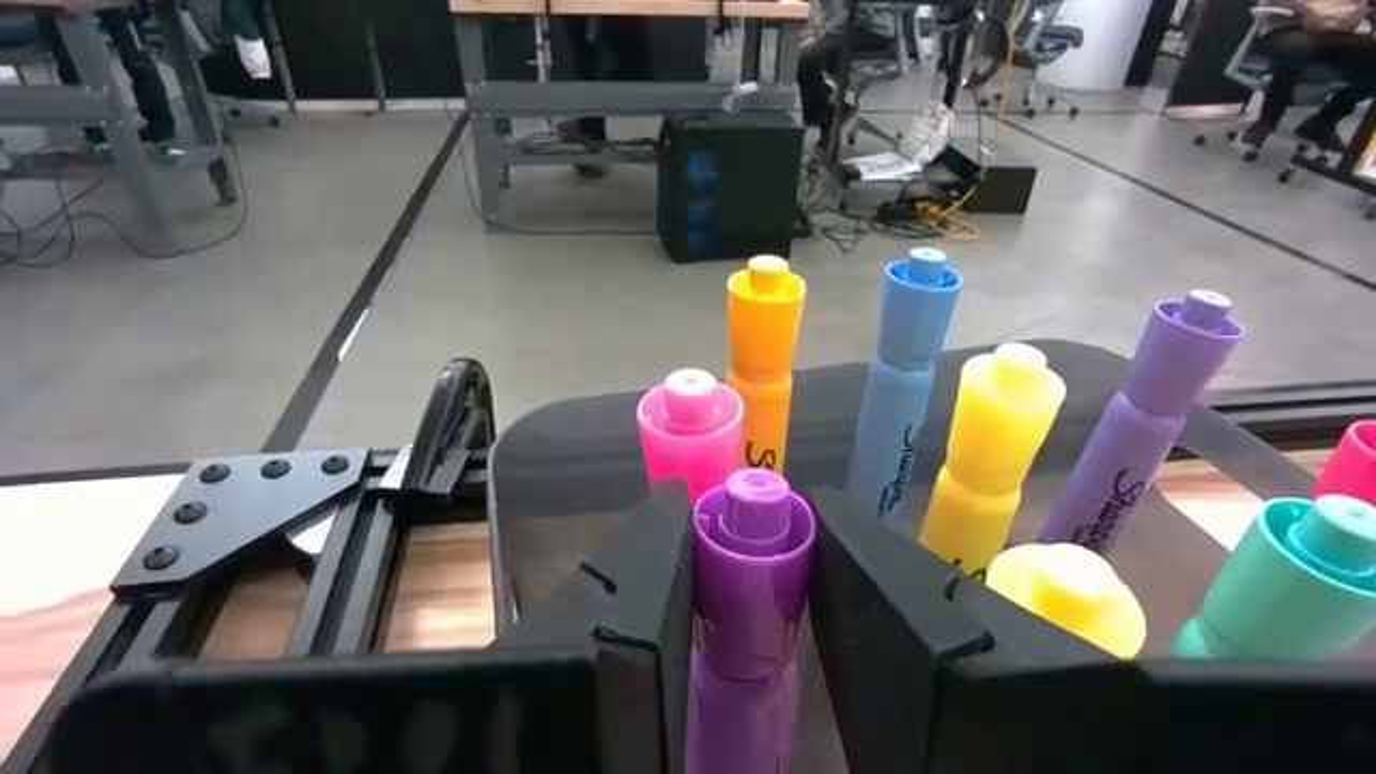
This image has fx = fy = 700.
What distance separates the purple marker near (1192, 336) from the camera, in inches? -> 6.1
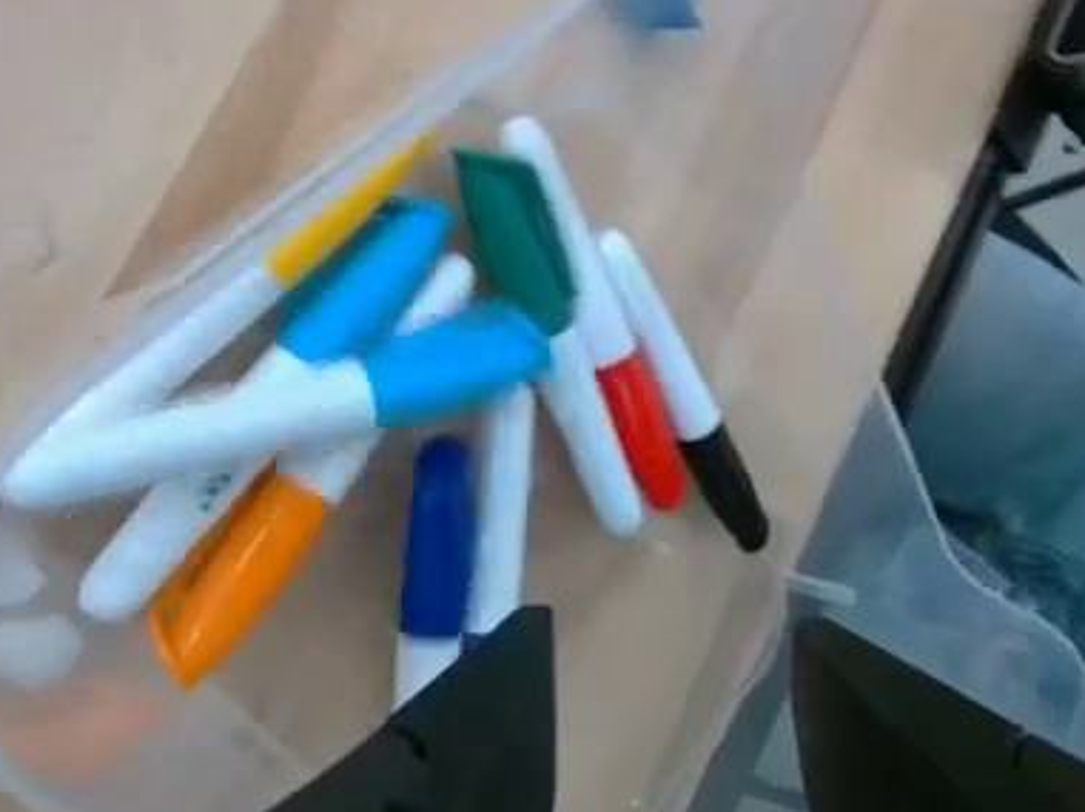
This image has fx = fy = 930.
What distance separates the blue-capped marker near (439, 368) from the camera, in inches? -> 6.0
